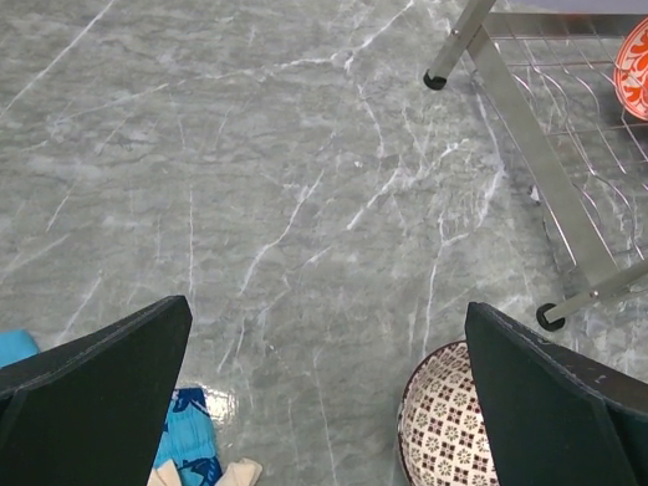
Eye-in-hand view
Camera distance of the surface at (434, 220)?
42.0cm.

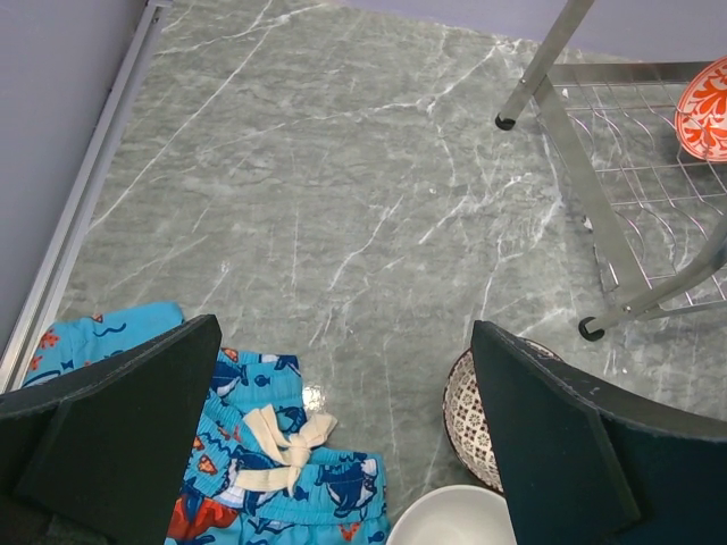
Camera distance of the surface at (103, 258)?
39.2cm.

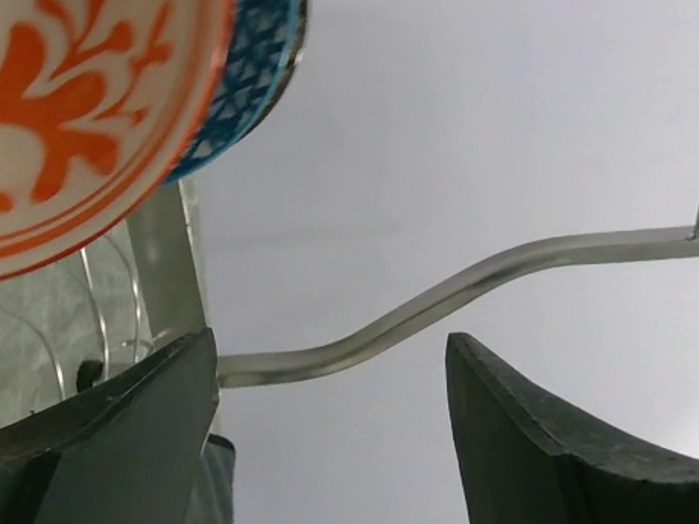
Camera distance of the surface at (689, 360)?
60.7cm.

